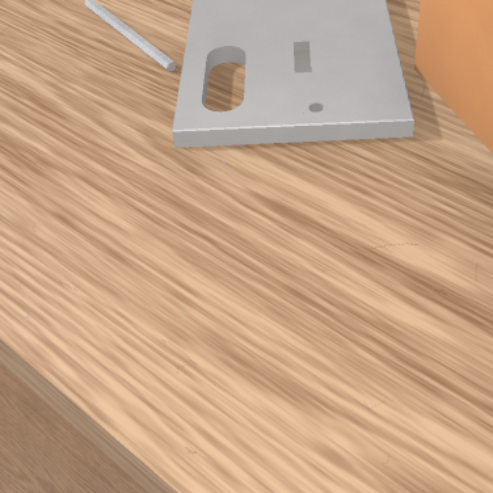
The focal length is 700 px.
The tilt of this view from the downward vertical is 41 degrees.
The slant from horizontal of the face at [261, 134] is 89 degrees.
